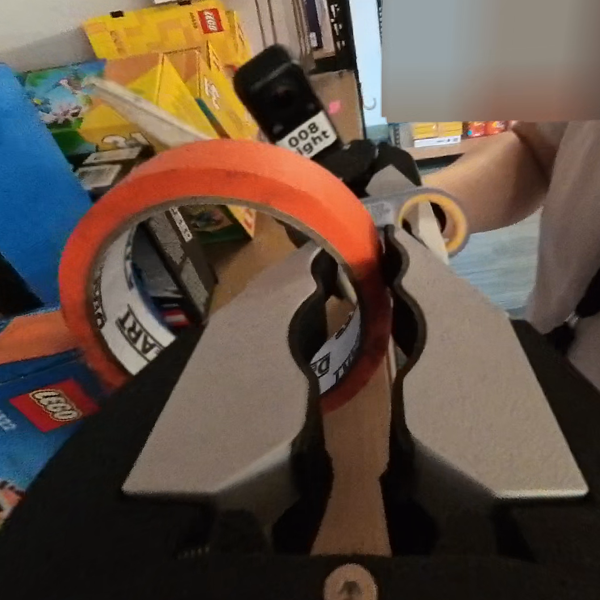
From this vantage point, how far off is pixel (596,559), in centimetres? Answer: Roughly 5.3 cm.
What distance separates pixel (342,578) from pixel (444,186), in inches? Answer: Roughly 15.3 in.
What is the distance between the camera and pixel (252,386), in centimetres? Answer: Roughly 8.4 cm.
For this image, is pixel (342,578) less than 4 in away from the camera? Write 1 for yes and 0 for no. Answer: 1
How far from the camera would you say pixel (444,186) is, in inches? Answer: Roughly 15.6 in.
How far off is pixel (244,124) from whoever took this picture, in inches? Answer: Roughly 19.5 in.
